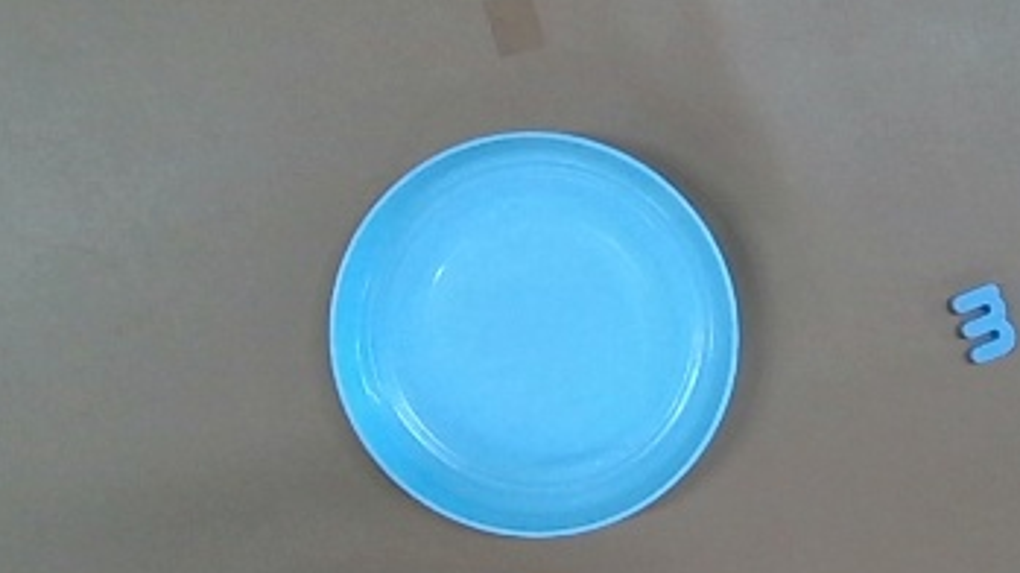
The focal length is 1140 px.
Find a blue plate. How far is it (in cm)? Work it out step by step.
Location: (536, 331)
Edge pixels: (328, 334), (740, 334)
Span in pixels = 740 - 328 = 412 px
Actual span: about 20.0 cm
Distance from the camera = focal length * actual span / span in pixels = 1140 * 20.0 / 412 = 55.3 cm
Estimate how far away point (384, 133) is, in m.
0.563
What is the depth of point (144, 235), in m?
0.568
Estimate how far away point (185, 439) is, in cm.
57.9
